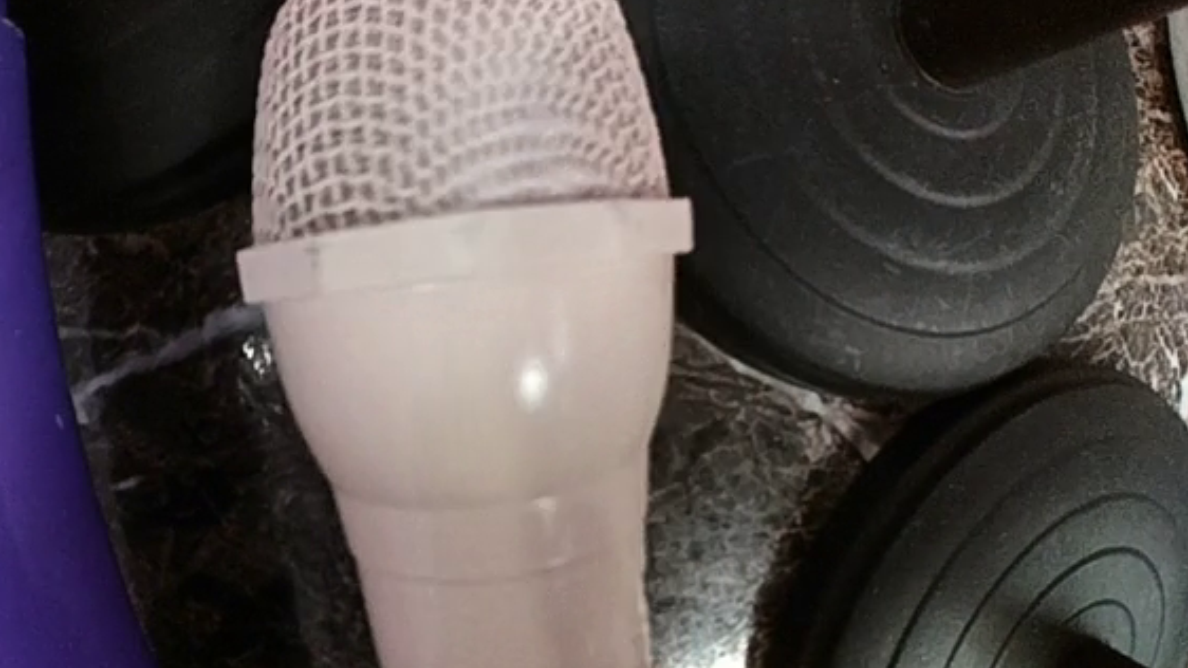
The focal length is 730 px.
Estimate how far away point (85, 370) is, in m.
0.10
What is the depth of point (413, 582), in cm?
7.0
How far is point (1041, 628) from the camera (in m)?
0.10
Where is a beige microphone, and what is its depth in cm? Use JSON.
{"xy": [459, 261], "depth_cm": 5.8}
